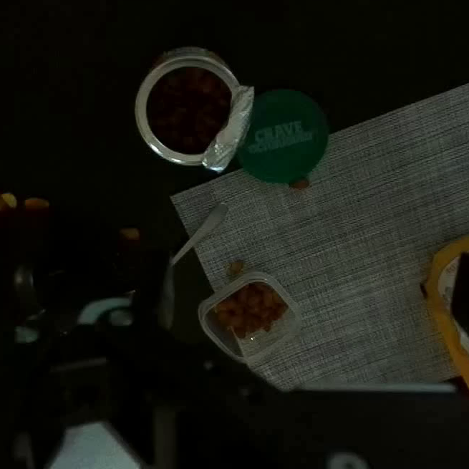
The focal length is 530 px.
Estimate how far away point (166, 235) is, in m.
0.52
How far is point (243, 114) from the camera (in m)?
0.41
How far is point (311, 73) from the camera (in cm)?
46.3
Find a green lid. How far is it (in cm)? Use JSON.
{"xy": [281, 152], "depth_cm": 48.5}
